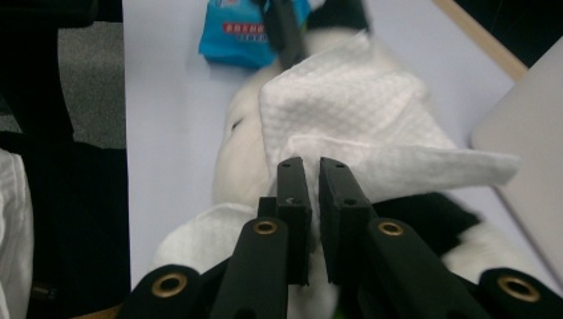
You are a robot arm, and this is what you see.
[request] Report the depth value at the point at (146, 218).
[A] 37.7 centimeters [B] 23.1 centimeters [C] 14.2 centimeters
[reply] B
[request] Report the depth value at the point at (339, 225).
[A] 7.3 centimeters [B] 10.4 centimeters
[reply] A
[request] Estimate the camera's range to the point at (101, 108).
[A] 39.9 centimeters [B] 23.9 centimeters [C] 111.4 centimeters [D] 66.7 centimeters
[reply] C
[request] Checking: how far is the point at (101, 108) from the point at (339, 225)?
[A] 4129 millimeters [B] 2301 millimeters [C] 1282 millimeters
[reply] C
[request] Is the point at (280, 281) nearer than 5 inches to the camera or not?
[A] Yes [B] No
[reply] A
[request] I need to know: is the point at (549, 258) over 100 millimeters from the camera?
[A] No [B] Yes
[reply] B
